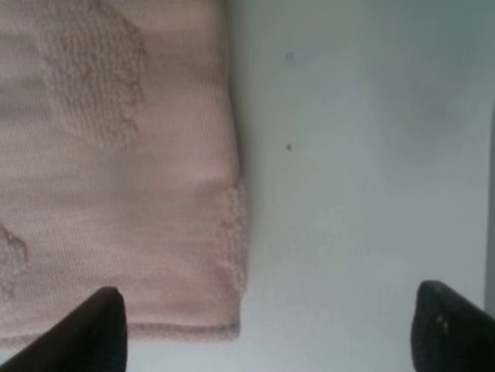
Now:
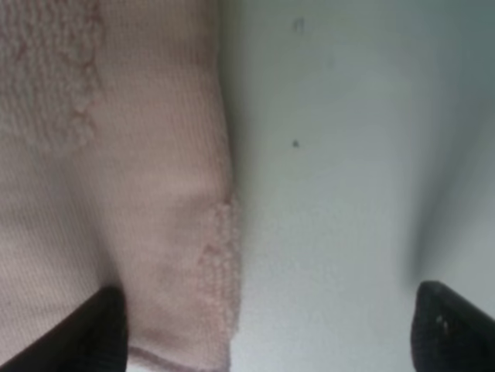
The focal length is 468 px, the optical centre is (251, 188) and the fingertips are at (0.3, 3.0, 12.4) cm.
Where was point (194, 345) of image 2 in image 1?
[216, 304]
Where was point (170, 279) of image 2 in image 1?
[193, 251]
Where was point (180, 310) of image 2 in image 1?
[203, 276]
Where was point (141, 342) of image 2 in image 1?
[164, 316]
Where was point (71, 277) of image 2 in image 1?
[111, 253]
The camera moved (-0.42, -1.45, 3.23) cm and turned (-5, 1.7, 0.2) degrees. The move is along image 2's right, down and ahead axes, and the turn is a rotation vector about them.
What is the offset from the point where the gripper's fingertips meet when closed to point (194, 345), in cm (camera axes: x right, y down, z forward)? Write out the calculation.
Same point in image 1: (216, 304)
Lens distortion: small
Without the rotation = (216, 304) rotated by (5, -1.7, -0.2) degrees = (203, 262)
Parallax in y = 262 - 345 = -83 px
Pixels from centre = 262 - 188 = 74 px
Depth = (focal length × move down - pixels from centre × move ahead) / parallax = (468 × (-1.45) - 74 × 3.23) / (-83) = (-678.6 - 239.02) / (-83) = -917.62 / (-83) = 11.1 cm
Right of the camera = (x - centre x) × depth / focal length = (194 - 251) × 11.1 / 468 = -1.4 cm
Down from the camera = (y - centre y) × depth / focal length = (345 - 188) × 11.1 / 468 = 3.7 cm
Offset = (right, down, depth) - fingertips = (-1.4, 3.7, 11.1) - (0.3, 3.0, 12.4) = (-1.7, 0.7, -1.3) cm
Between the fingers? yes
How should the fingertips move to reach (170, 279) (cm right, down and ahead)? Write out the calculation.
Same point in image 1: (193, 251)
Lens distortion: small
Without the rotation = (193, 251) rotated by (5, -1.7, -0.2) degrees = (180, 210)
Parallax in y = 210 - 279 = -69 px
Pixels from centre = 210 - 188 = 22 px
Depth = (focal length × move down - pixels from centre × move ahead) / parallax = (468 × (-1.45) - 22 × 3.23) / (-69) = (-678.6 - 71.06) / (-69) = -749.66 / (-69) = 10.9 cm
Right of the camera = (x - centre x) × depth / focal length = (170 - 251) × 10.9 / 468 = -1.9 cm
Down from the camera = (y - centre y) × depth / focal length = (279 - 188) × 10.9 / 468 = 2.1 cm
Offset = (right, down, depth) - fingertips = (-1.9, 2.1, 10.9) - (0.3, 3.0, 12.4) = (-2.2, -0.9, -1.5) cm
Between the fingers? maybe
